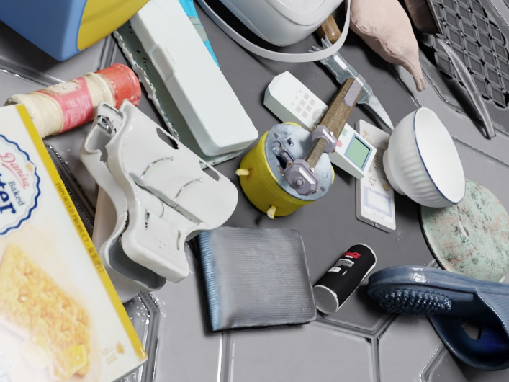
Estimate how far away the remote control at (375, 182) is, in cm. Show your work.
Edge pixels: (370, 123), (376, 227)
Real span across the line of sight ≈ 12.1 cm
Apparent span = sqrt((376 - 370)^2 + (227 - 123)^2) = 104 px
Focal length ≈ 660 px
Depth = focal length * real span / apparent span = 660 * 12.1 / 104 = 76.8 cm
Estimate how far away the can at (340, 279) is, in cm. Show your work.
Edge pixels: (370, 247), (316, 308)
Real span across the line of sight ≈ 8.0 cm
Apparent span = sqrt((370 - 316)^2 + (308 - 247)^2) = 81 px
Depth = focal length * real span / apparent span = 660 * 8.0 / 81 = 65.2 cm
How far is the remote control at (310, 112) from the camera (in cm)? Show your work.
Edge pixels: (269, 83), (368, 170)
Real span across the line of sight ≈ 14.7 cm
Apparent span = sqrt((368 - 269)^2 + (170 - 83)^2) = 132 px
Depth = focal length * real span / apparent span = 660 * 14.7 / 132 = 73.5 cm
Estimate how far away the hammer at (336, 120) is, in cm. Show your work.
Edge pixels: (284, 178), (377, 99)
Real span across the line of sight ≈ 12.6 cm
Apparent span = sqrt((377 - 284)^2 + (178 - 99)^2) = 122 px
Depth = focal length * real span / apparent span = 660 * 12.6 / 122 = 68.2 cm
